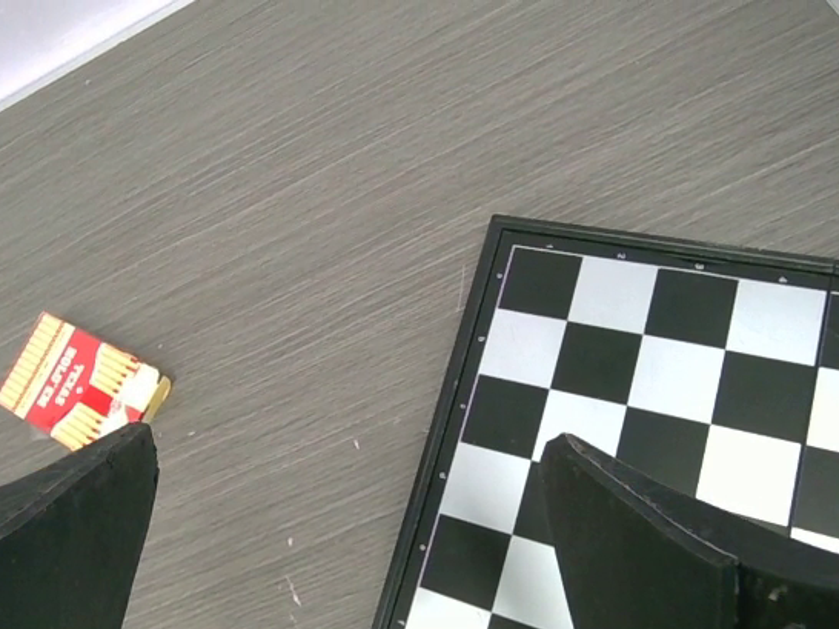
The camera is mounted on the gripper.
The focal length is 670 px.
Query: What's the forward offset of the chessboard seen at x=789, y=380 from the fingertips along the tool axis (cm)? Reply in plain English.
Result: Depth-wise, along the approach, the chessboard seen at x=789, y=380 lies in front of the fingers by 9.8 cm.
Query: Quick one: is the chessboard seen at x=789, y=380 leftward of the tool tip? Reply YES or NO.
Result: NO
